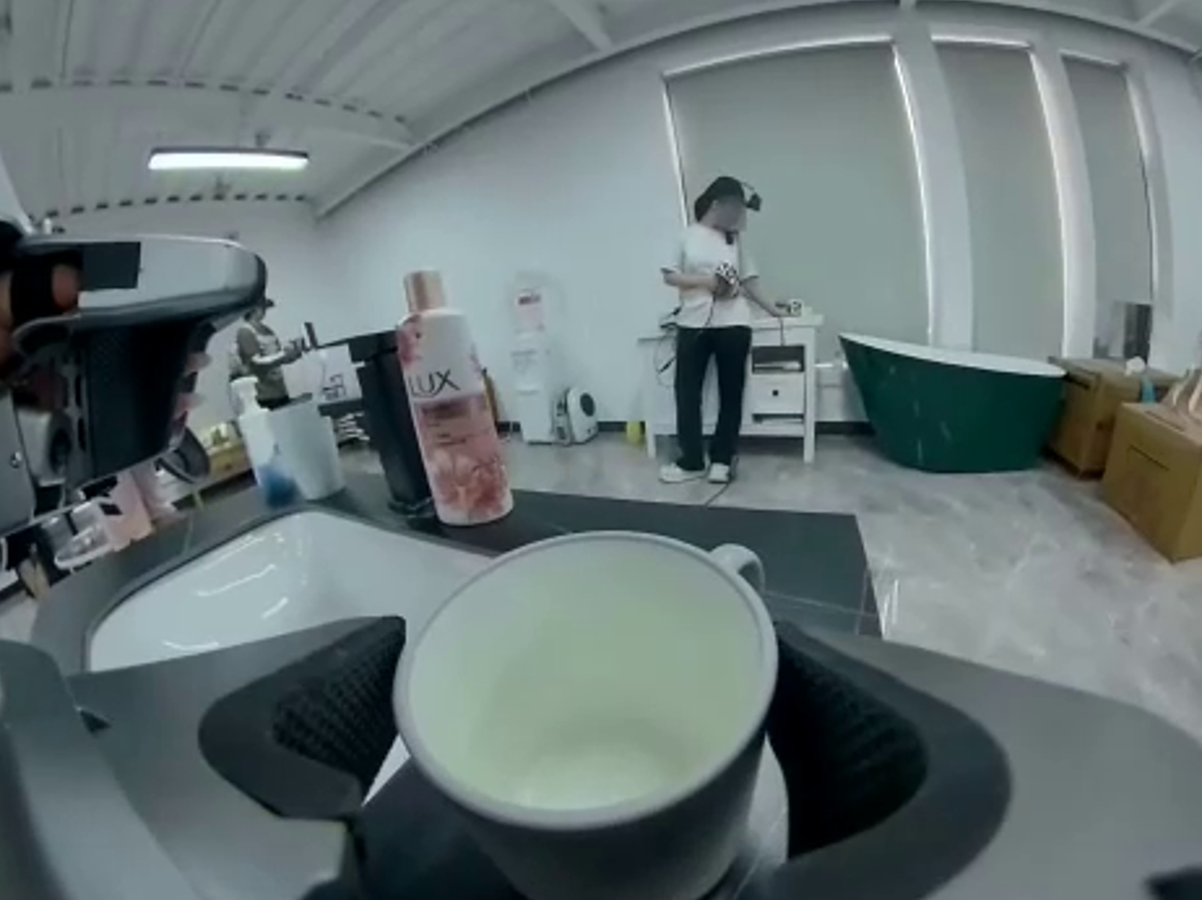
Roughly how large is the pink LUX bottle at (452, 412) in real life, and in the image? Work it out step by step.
Actual span ≈ 21.3 cm
Opposite edges: (418, 271), (479, 523)
Span in pixels = √((479 - 418)² + (523 - 271)²) = 259 px
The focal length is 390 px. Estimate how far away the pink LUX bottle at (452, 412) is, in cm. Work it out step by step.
Distance = focal length × actual span / span in pixels = 390 × 21.3 / 259 = 32.1 cm
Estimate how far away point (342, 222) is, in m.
4.170
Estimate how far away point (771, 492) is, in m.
1.960
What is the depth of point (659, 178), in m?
2.633
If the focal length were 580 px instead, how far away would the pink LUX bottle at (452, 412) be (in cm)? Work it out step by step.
Distance = focal length × actual span / span in pixels = 580 × 21.3 / 259 = 47.7 cm
